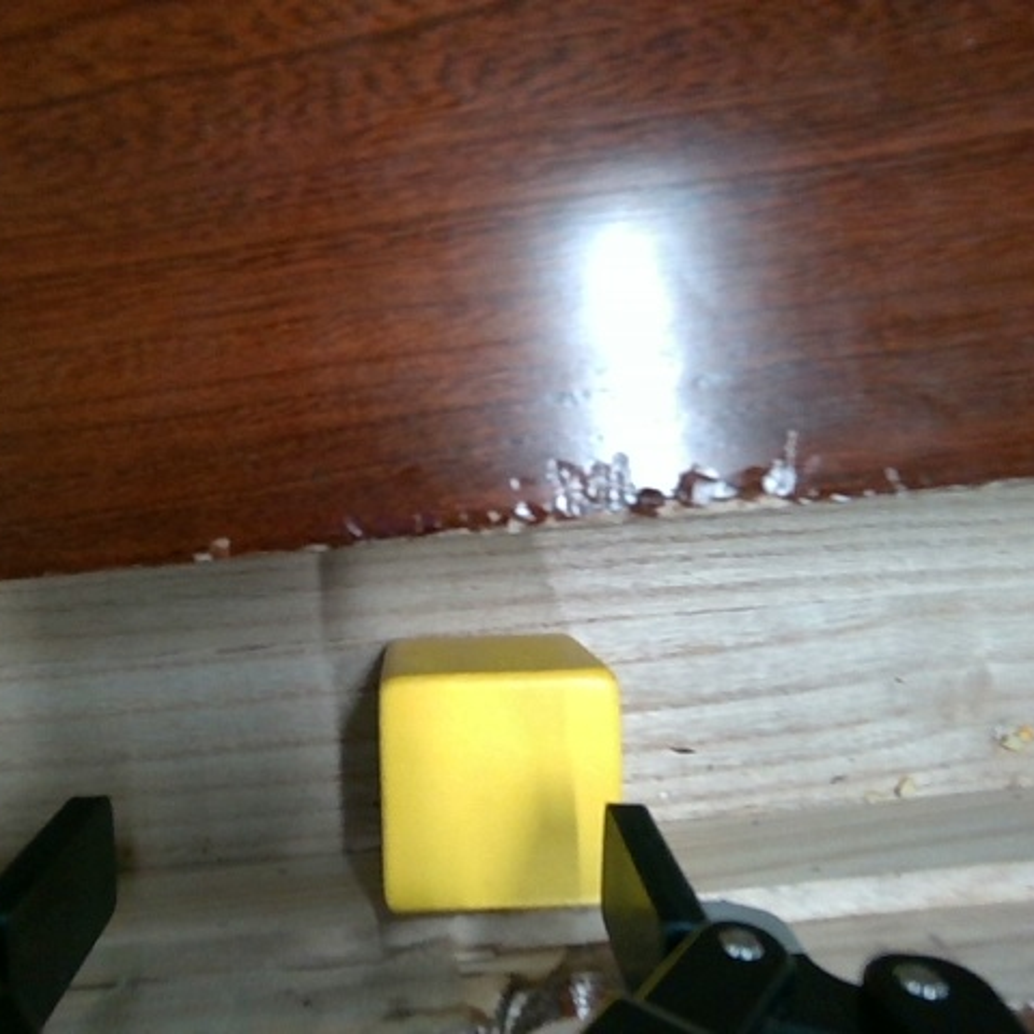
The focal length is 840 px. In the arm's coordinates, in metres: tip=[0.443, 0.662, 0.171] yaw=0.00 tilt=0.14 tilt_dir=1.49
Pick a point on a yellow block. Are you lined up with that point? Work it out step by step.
Yellow block: at (500, 767)
Spot straight below the gripper: (367, 815)
Gap right in the picture ≈ 0.027 m
Gap up in the picture ≈ 0.010 m
Picture right, in the arm's axes = (cos(yaw), sin(yaw)) = (cos(0.00), sin(0.00)) = (1.000, 0.000)
Picture up, in the arm's axes = (-sin(yaw), cos(yaw)) = (0.000, 1.000)
Move = gap right * picture right + gap up * picture up = 0.027 * (1.000, 0.000) + 0.010 * (0.000, 1.000) = (0.027, 0.010) m
New position = tip + move = (0.443, 0.662) + (0.027, 0.010) = (0.470, 0.672) m
Distance to move = sqrt(0.027^2 + 0.010^2) = 0.029 m
Lined up (within 0.02 m)? 0.029 >= 0.02, so no
